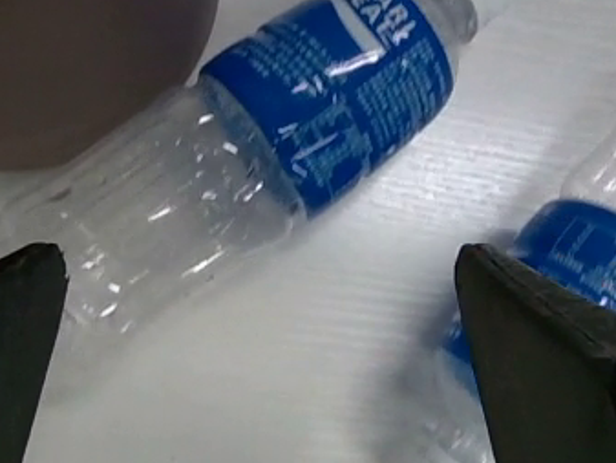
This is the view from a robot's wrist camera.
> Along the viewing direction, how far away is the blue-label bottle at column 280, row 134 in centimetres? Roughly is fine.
about 22 centimetres
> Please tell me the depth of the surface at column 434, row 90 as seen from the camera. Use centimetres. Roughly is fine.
about 24 centimetres
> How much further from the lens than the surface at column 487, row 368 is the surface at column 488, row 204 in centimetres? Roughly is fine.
about 15 centimetres
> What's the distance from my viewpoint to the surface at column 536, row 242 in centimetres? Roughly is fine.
about 24 centimetres
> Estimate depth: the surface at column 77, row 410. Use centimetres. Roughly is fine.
about 26 centimetres
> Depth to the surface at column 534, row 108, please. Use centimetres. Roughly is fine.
about 29 centimetres
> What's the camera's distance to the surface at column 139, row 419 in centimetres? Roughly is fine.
about 26 centimetres
